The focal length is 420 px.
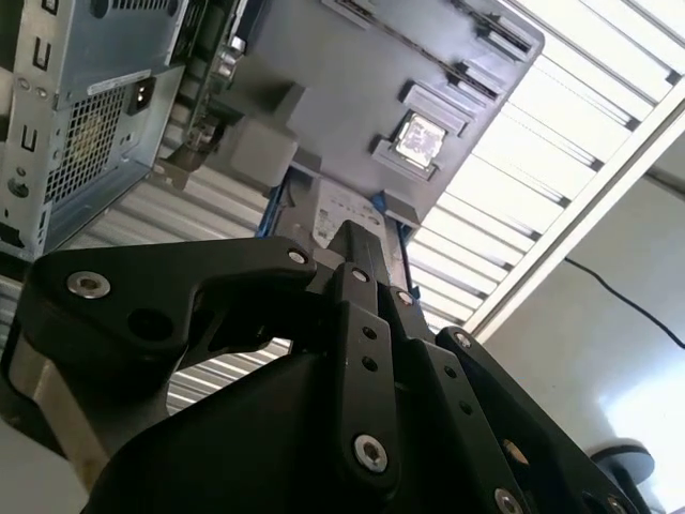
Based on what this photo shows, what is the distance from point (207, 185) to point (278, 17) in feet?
0.49

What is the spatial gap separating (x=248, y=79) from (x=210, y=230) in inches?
5.69

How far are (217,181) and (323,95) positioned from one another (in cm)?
12.0

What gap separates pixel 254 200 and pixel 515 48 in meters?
0.24

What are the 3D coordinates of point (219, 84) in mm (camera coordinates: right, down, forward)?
(-76, -108, 263)

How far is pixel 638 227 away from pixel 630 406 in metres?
1.20

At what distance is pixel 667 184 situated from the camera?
542 mm

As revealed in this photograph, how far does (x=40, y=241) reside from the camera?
21.8cm

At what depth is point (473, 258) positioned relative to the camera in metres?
0.41

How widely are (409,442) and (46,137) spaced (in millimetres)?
194

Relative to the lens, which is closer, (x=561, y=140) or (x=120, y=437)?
(x=120, y=437)

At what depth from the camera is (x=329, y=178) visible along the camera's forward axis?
13.86 inches

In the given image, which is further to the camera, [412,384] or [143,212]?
[143,212]

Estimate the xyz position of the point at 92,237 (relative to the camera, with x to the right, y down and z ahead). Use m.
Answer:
(-0.238, -0.018, 0.402)

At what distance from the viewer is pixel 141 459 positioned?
2.12 inches

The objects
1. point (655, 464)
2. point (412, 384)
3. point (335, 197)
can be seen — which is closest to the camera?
point (412, 384)

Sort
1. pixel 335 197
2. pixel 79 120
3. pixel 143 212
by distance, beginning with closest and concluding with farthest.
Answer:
pixel 79 120 < pixel 335 197 < pixel 143 212

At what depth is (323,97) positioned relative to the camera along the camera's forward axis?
32.7 centimetres

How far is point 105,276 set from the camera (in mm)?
73

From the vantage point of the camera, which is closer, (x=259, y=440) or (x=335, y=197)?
(x=259, y=440)

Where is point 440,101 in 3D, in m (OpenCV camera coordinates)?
(0.076, -0.119, 0.323)

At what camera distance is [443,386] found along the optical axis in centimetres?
8.5

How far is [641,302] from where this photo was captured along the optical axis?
0.83 metres
